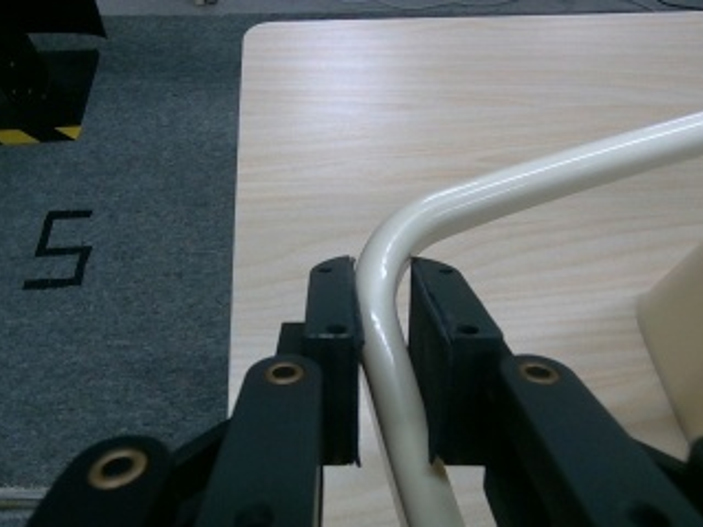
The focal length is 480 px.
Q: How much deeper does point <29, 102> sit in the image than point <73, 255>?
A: Approx. 22.6 cm.
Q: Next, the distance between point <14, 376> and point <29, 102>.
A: Approx. 76.7 cm.
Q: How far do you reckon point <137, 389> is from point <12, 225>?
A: Approx. 51.0 cm.
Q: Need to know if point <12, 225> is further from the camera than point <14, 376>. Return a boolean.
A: True
